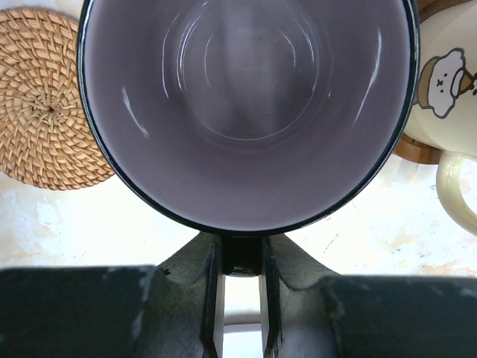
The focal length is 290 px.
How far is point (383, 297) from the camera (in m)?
0.032
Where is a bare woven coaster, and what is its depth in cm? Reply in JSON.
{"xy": [48, 148], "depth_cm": 18.3}
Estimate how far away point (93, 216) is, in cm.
20.5
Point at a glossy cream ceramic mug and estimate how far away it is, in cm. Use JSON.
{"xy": [443, 119], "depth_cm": 13.4}
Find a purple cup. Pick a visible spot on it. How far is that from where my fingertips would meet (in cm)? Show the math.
Where the fingertips would meet: at (244, 217), depth ≈ 14.9 cm
Purple cup: at (246, 115), depth ≈ 15.5 cm
Forward = object depth - fingertip depth = 15.5 - 14.9 = 0.6 cm
Right of the fingertips ≈ 0.1 cm
Down from the fingertips ≈ -5.3 cm
Total distance = √(forward² + right² + down²) = √(0.6² + 0.1² + (-5.3)²) = 5.3 cm
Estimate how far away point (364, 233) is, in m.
0.219
